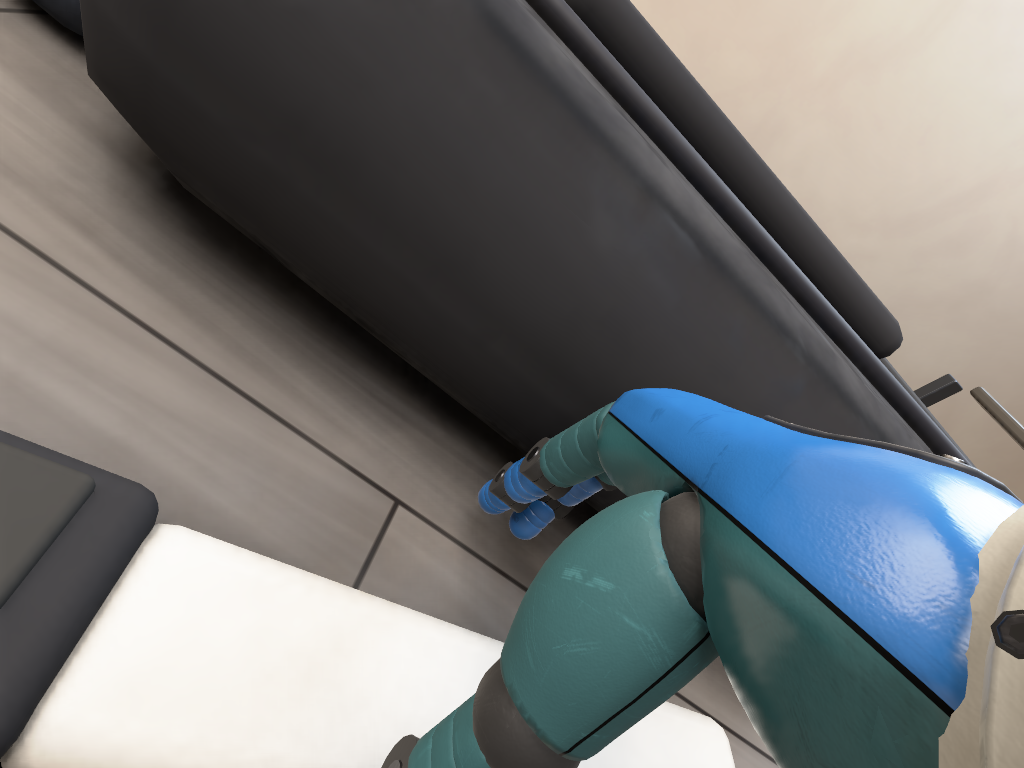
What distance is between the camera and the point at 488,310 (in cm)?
18.3

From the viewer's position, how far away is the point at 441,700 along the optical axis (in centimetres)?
14.9

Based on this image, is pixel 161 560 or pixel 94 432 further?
pixel 94 432

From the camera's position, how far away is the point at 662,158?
0.731ft

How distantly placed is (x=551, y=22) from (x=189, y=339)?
0.17m

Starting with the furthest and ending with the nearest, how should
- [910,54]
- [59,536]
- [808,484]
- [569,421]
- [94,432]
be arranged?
[910,54] > [569,421] > [94,432] > [59,536] > [808,484]

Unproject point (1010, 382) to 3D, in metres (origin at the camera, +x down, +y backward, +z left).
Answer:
(-0.005, -1.561, -1.571)

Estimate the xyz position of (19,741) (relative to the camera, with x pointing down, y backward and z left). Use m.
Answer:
(0.068, -0.095, 0.094)

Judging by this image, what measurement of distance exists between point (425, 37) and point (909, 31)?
154.1cm

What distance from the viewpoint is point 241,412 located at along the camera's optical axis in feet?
0.60

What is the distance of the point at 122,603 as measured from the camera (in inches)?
4.47

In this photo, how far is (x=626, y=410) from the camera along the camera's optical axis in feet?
0.41

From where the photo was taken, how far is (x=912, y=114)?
1.23 m

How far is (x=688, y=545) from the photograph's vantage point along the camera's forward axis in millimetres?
77

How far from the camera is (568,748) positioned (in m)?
0.08

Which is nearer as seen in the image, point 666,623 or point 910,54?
point 666,623

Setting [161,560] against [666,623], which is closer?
[666,623]

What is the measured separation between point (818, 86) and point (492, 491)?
151.6 centimetres

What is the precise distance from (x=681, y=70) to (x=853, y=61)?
1377 millimetres

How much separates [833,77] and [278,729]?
5.318 feet

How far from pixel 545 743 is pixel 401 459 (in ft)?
0.49

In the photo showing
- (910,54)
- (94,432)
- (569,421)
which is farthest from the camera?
(910,54)

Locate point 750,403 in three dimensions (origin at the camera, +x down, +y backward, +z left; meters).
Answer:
(0.008, -0.201, -0.097)
